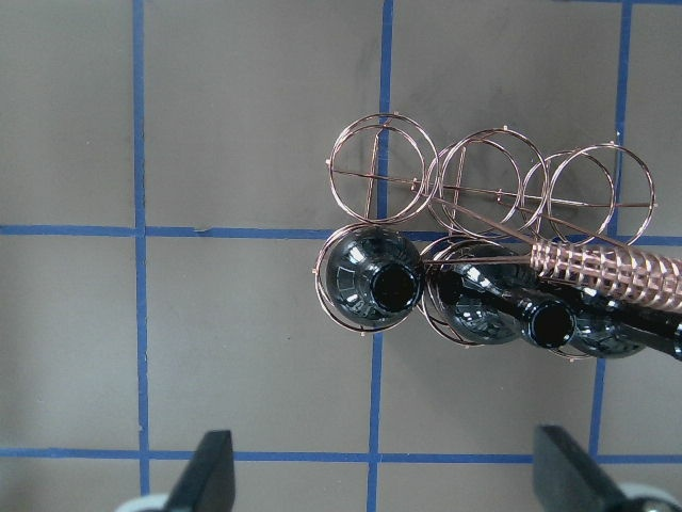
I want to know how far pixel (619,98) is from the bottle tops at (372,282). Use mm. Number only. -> 391
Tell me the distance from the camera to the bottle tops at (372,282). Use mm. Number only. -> 251
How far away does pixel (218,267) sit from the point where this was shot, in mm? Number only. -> 502
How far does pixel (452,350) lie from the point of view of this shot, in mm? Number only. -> 516
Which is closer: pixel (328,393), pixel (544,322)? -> pixel (544,322)
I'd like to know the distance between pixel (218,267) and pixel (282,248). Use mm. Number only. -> 68
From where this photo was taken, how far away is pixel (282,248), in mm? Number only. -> 501
